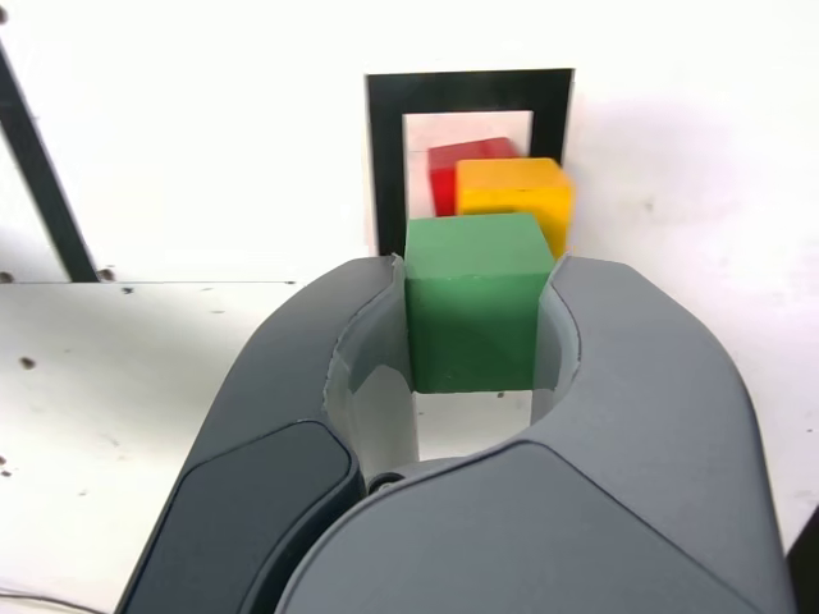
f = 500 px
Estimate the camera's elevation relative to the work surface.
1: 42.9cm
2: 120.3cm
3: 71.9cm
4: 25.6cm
4

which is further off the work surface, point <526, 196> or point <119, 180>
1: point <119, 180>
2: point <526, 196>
2

